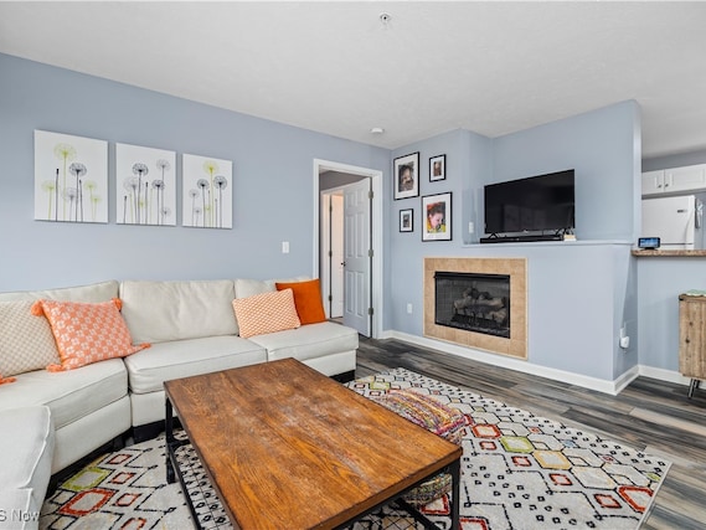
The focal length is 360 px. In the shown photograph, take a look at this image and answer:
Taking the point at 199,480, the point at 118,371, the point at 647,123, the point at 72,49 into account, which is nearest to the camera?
the point at 199,480

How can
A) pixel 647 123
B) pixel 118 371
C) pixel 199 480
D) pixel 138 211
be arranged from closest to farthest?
pixel 199 480, pixel 118 371, pixel 138 211, pixel 647 123

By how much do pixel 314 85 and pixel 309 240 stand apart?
62.8 inches

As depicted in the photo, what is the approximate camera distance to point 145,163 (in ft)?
9.90

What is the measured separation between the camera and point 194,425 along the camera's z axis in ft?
4.51

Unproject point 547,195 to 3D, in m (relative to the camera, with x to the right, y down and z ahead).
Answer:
(1.89, -0.67, 3.42)

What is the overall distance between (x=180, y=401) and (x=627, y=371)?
11.4 feet

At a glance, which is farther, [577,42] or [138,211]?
[138,211]

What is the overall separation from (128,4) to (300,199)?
2.14 m

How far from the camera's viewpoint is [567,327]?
3.10 metres

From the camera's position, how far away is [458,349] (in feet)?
12.9

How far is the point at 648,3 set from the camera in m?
1.90

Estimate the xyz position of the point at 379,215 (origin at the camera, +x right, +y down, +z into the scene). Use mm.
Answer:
(343, -639, 4649)

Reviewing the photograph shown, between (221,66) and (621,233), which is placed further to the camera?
(621,233)

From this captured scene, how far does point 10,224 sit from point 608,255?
14.4 feet

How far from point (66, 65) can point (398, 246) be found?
3499 mm

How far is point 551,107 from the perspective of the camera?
130 inches

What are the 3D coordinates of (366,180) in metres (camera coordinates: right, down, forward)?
(0.19, -1.11, 4.74)

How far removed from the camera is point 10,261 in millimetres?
2565

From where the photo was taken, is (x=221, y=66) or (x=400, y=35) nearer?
(x=400, y=35)

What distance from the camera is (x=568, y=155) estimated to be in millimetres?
3540

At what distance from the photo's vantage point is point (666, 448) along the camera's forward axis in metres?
1.98

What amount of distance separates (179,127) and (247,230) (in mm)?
1051
